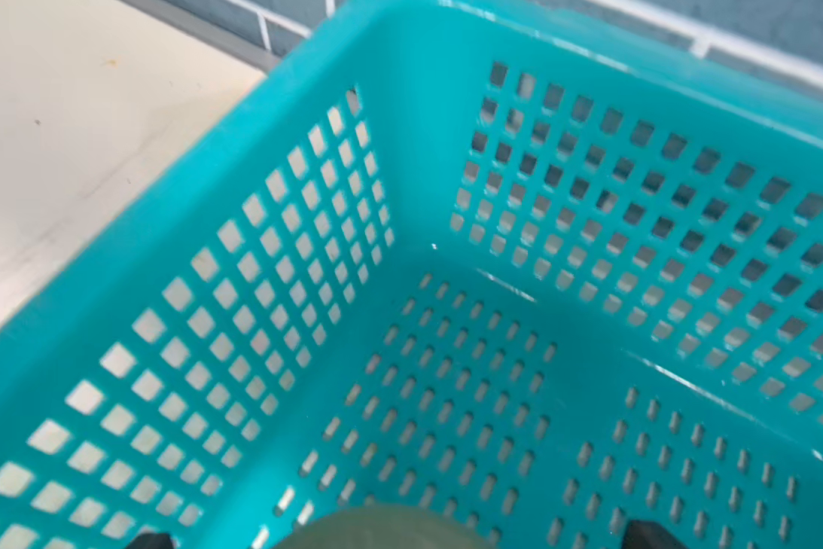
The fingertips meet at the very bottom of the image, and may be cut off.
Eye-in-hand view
[INFO] sideways alignment to the basket seen at x=437, y=16: right: 2 centimeters
[INFO] jaw tips to the basket seen at x=437, y=16 forward along the gripper's pointing direction: 13 centimeters
[INFO] the basket seen at x=437, y=16 offset above or below gripper aim (wrist camera): up: 8 centimeters
